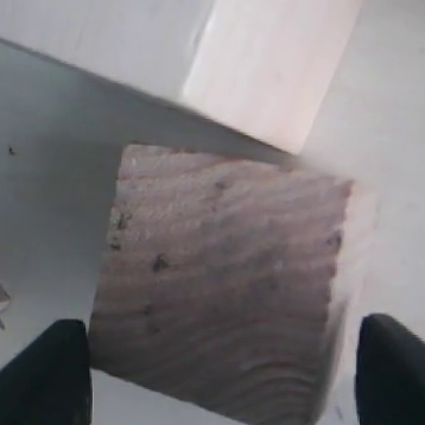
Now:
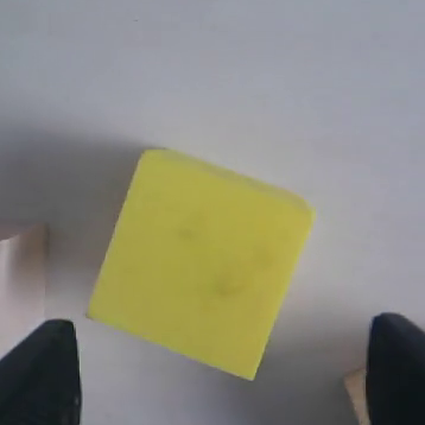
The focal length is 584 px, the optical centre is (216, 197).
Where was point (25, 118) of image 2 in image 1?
out of view
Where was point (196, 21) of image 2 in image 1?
out of view
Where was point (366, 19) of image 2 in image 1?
out of view
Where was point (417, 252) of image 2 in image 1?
out of view
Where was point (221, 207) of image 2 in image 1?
out of view
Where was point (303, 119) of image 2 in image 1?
out of view
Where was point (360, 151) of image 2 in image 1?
out of view
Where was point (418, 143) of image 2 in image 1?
out of view
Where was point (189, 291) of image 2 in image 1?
out of view
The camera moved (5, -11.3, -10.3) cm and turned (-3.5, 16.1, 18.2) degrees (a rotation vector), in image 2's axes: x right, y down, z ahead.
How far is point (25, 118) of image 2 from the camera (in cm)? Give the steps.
Same point in image 1: out of view, so can't triangulate
Depth by eye ~ 25.2 cm
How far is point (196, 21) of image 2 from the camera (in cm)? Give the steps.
Same point in image 1: out of view, so can't triangulate
Depth by eye ~ 24.5 cm
